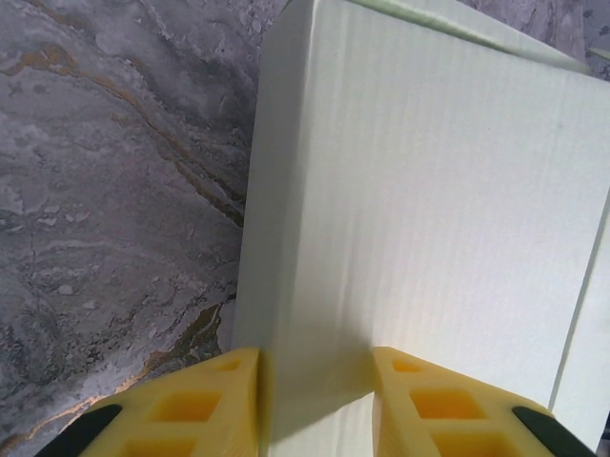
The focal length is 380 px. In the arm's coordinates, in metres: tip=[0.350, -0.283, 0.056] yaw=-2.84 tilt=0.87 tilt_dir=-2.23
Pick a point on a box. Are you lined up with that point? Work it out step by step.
Box: at (419, 190)
Going straight down, the gripper lands at: (314, 369)
Error right in the picture ≈ 0.018 m
Error up in the picture ≈ 0.044 m
Picture right, in the arm's axes = (cos(yaw), sin(yaw)) = (cos(-2.84), sin(-2.84)) = (-0.955, -0.297)
Picture up, in the arm's axes = (-sin(yaw), cos(yaw)) = (0.297, -0.955)
Move = error right × picture right + error up × picture up = 0.018 × (-0.955, -0.297) + 0.044 × (0.297, -0.955) = (-0.004, -0.047) m
Target = tip + move = (0.350, -0.283) + (-0.004, -0.047) = (0.346, -0.330) m
Length of the move = √((-0.004)² + (-0.047)²) = 0.047 m
Lined up (within 0.02 m)? 0.047 ≥ 0.02, so no
